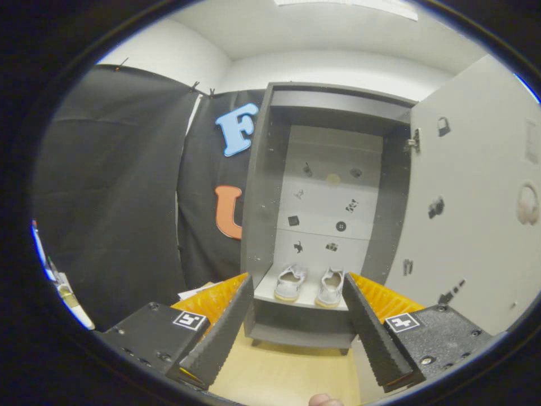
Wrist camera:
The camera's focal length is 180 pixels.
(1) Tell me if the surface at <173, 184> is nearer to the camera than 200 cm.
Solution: yes
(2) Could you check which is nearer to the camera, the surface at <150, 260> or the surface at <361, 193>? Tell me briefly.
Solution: Going with the surface at <361, 193>.
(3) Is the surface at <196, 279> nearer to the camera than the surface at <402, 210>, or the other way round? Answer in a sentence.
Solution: The closer one is the surface at <402, 210>.
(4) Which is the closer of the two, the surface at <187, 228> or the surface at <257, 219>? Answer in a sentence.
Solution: I'd say the surface at <257, 219>.
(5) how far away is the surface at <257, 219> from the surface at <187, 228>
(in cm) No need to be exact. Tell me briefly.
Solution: Best guess: 62 cm.
